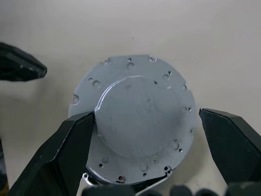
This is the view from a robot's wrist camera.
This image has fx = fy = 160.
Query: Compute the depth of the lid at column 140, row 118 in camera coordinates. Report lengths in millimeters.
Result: 100 mm.
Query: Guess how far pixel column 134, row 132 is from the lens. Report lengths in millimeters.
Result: 99 mm.
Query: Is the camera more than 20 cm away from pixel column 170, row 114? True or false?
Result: False.
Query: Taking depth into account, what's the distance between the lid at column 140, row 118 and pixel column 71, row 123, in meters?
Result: 0.043 m.
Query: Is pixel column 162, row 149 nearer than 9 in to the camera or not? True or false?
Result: True.
